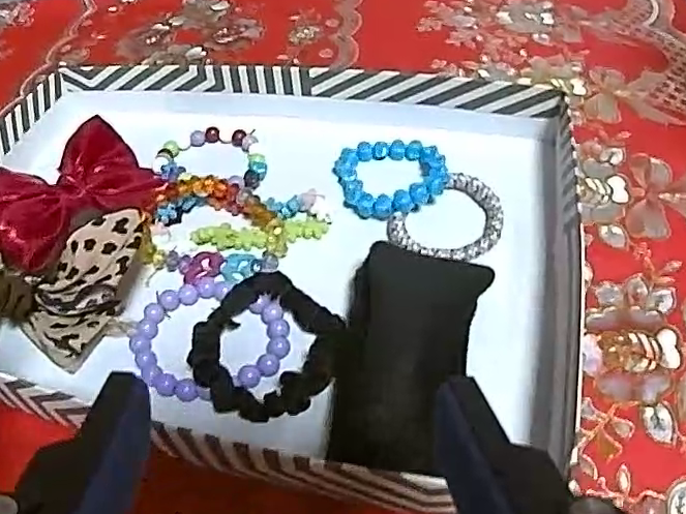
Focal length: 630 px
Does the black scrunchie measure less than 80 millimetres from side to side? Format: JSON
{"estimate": true}
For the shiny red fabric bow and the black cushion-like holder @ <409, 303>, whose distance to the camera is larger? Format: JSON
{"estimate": "shiny red fabric bow"}
